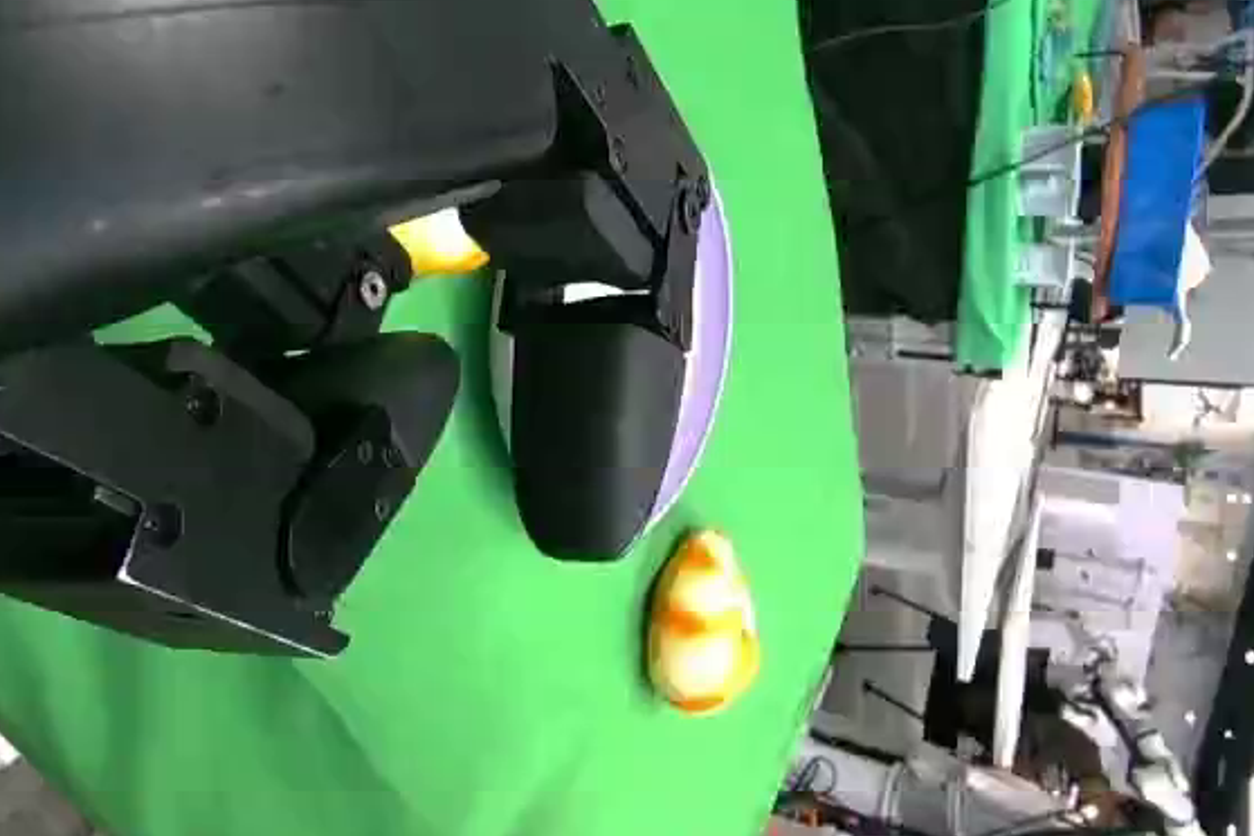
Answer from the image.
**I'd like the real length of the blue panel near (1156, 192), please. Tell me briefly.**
Maybe 24.3 cm.

